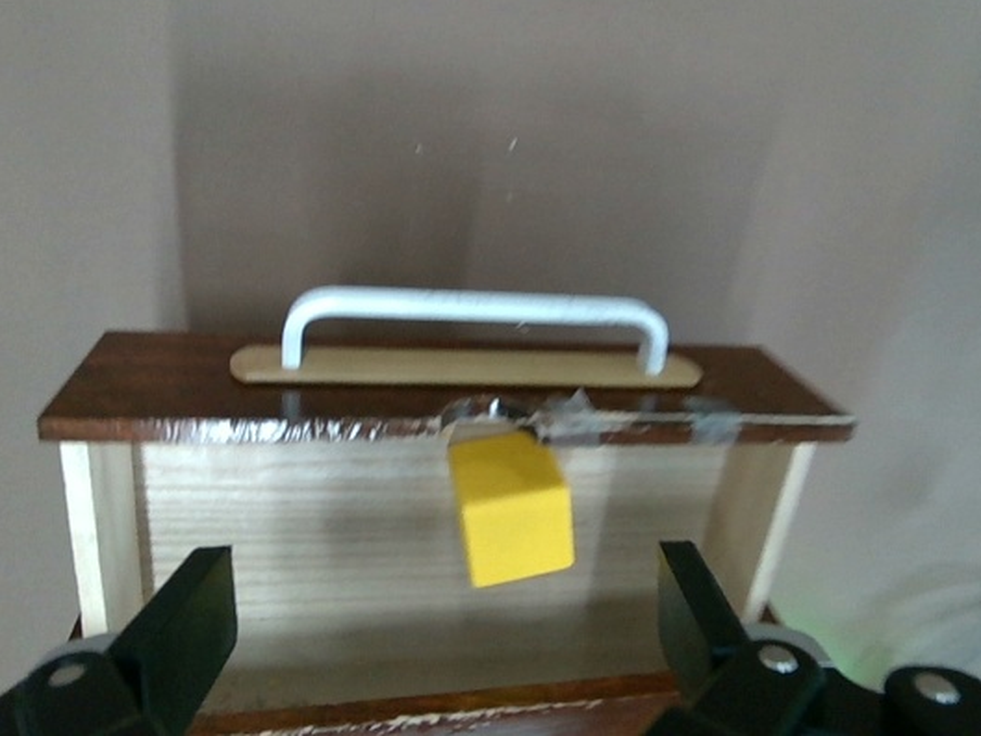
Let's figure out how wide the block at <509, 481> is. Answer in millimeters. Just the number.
49
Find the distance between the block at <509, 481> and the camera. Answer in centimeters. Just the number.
32.3
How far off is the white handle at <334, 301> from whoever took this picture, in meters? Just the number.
0.286
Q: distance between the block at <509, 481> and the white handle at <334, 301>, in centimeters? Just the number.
11.4
